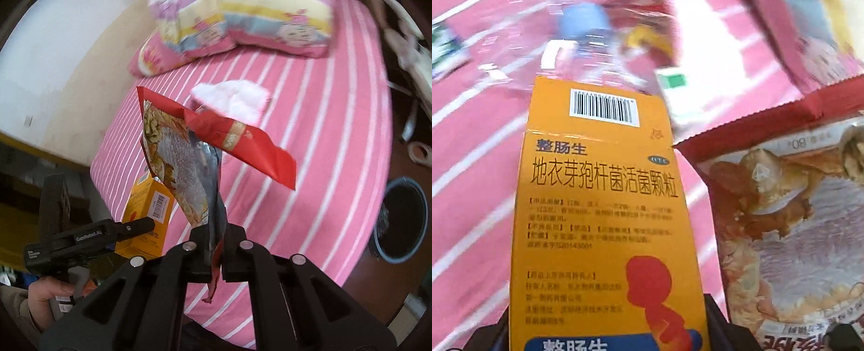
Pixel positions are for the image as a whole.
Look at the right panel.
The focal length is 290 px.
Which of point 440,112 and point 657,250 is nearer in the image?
point 657,250

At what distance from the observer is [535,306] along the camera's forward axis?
79 millimetres

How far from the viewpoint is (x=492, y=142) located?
27.8 centimetres

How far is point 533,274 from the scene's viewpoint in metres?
0.085

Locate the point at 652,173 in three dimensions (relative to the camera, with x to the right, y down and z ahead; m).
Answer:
(0.002, -0.001, 0.126)

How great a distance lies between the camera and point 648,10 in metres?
0.340

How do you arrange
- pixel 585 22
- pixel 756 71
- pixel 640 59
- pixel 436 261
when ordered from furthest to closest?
pixel 756 71, pixel 640 59, pixel 585 22, pixel 436 261

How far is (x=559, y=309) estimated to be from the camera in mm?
82

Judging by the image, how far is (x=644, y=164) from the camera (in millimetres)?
127

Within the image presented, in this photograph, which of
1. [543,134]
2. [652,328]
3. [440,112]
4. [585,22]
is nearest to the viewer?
[652,328]

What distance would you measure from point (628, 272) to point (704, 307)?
1.28 inches

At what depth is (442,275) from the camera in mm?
231

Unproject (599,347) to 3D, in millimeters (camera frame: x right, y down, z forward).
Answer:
(-15, 54, 79)

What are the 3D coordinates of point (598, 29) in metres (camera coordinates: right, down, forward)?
(-0.053, -0.177, 0.310)

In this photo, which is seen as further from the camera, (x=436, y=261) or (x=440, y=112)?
(x=440, y=112)

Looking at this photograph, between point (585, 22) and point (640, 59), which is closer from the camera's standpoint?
point (585, 22)

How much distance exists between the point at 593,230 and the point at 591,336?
0.038 metres

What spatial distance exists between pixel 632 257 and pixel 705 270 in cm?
28.8

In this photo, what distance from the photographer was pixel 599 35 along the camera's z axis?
319mm

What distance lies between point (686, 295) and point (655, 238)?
0.97 inches

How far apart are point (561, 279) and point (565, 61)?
1.009 feet

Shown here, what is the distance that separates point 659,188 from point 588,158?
1.28 inches

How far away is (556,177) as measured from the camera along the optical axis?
0.109 m
